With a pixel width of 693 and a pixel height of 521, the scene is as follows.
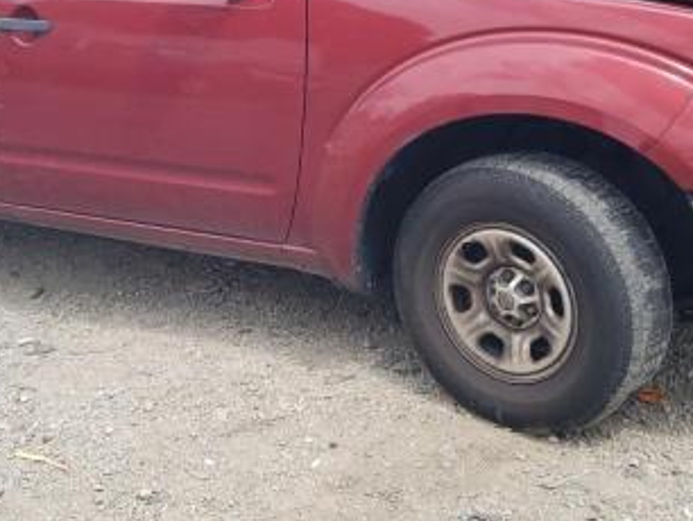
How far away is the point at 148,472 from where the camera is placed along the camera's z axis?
11.2 feet

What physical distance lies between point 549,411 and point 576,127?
0.79 meters

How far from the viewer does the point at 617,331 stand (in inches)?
130

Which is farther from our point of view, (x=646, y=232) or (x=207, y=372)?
(x=207, y=372)

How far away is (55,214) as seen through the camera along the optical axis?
4.27m

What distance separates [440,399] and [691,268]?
0.83 meters

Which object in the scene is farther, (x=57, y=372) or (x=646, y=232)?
(x=57, y=372)

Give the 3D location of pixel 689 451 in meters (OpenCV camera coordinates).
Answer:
(0.94, 0.52, 3.50)

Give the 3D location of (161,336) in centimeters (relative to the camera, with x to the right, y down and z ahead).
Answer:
(-65, 27, 431)

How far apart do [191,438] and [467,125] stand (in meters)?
1.21

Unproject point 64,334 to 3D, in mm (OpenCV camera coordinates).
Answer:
(-1012, 266, 4356)

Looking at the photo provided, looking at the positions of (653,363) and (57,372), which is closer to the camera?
(653,363)

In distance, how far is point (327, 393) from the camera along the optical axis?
152 inches

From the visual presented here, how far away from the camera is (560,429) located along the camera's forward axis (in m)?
3.54

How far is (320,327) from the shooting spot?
4.36 m

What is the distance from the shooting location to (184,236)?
403cm

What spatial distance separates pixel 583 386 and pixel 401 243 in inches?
25.7

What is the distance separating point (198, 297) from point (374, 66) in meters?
1.48

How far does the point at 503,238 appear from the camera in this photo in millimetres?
3428

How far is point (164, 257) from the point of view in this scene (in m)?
5.06

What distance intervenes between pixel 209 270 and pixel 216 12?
1.46 meters
